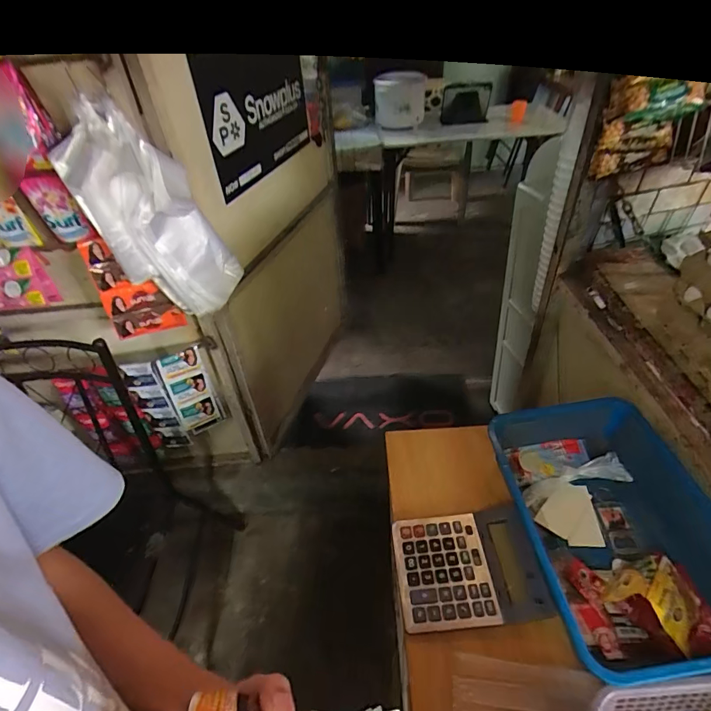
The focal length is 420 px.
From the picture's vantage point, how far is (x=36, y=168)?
68.2 centimetres

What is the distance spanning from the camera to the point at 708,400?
2.033 ft

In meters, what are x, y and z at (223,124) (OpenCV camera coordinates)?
(-0.273, -0.481, 0.874)

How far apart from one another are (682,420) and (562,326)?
38.0 cm

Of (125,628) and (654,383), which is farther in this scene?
(654,383)

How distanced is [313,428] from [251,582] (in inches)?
23.12

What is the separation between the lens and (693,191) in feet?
2.97

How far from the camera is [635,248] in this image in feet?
3.01

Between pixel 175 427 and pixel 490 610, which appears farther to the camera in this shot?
pixel 175 427

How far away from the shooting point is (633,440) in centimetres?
66.7

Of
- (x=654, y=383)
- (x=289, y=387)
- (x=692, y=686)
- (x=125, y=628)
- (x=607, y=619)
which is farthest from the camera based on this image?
(x=289, y=387)

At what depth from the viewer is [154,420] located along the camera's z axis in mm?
1061

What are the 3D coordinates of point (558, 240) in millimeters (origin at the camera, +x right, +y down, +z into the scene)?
(440, -250, 913)

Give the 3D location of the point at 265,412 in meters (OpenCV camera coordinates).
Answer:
(-0.360, 0.230, 1.682)

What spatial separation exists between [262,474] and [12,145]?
3.287ft

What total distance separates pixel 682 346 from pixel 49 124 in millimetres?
1075

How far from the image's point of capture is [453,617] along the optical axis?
1.764 feet

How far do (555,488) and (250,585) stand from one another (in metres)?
1.04

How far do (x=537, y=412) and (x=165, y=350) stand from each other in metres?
0.83

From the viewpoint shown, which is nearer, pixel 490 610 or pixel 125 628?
pixel 125 628

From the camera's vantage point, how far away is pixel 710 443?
59.8 centimetres

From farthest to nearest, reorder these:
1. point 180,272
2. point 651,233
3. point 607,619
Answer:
1. point 651,233
2. point 180,272
3. point 607,619

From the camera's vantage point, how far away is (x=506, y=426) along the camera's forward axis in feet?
2.26
